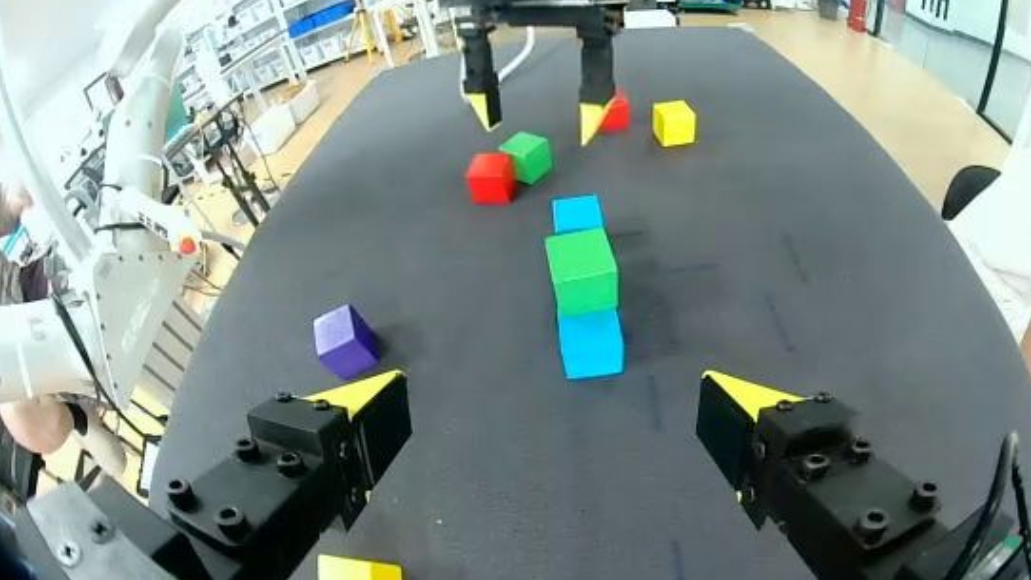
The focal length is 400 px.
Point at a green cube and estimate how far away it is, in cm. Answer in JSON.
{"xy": [583, 265], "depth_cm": 18.5}
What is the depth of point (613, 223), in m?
0.288
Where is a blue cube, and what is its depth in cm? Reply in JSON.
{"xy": [590, 337], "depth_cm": 19.0}
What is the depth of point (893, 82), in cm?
211.9
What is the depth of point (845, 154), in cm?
31.9
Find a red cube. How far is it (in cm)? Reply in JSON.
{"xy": [489, 174], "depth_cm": 30.3}
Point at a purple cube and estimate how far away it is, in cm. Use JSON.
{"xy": [347, 345], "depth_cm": 20.1}
